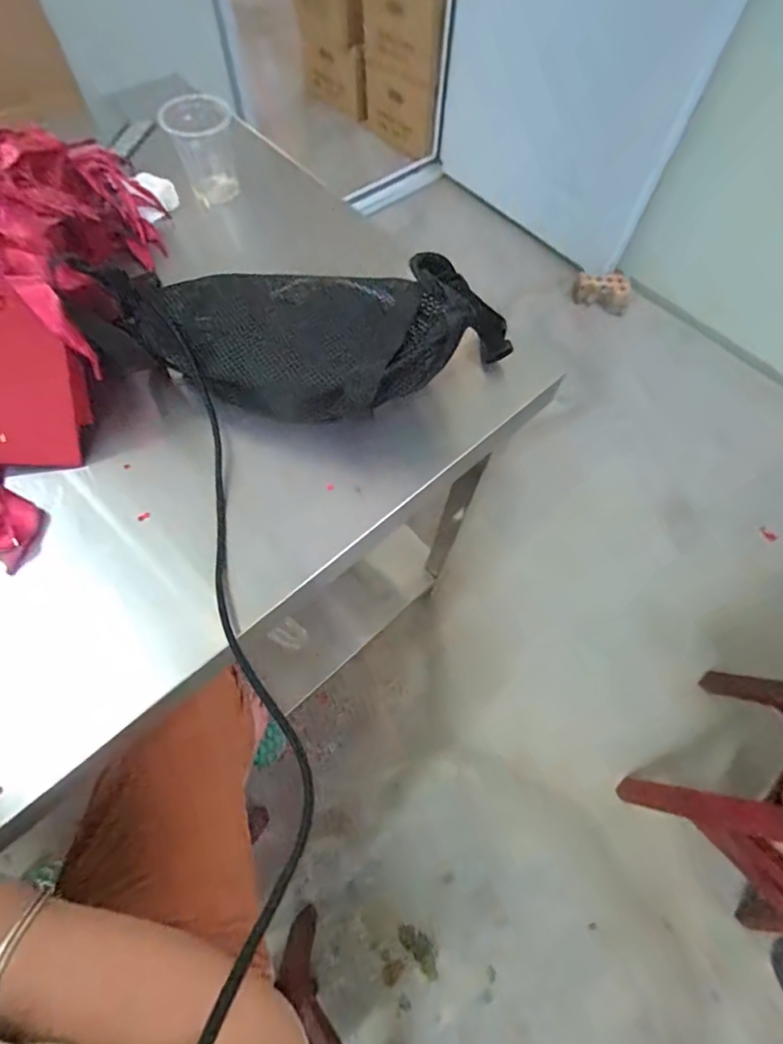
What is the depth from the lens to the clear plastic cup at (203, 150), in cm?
53.9
